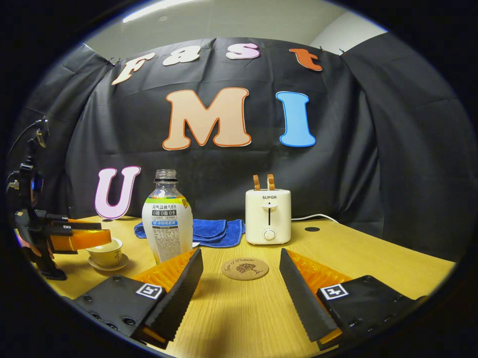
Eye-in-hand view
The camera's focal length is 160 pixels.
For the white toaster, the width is 12.2 centimeters.
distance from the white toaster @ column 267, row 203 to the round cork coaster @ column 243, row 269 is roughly 19.8 centimeters
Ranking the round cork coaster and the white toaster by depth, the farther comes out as the white toaster.
